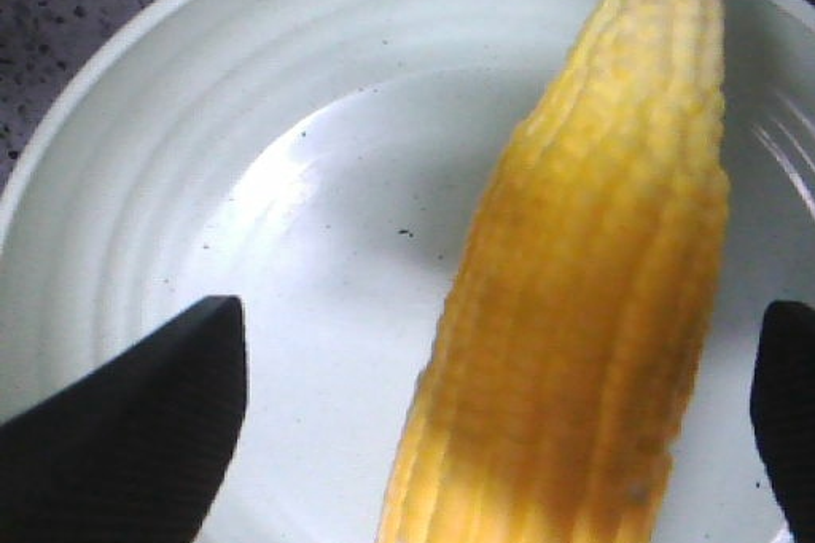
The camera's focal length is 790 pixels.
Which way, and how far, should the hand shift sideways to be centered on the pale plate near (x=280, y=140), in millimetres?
left: 49 millimetres

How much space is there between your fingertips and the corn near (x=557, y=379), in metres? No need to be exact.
approx. 0.01 metres

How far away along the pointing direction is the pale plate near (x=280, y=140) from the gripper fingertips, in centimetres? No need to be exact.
approx. 6 centimetres

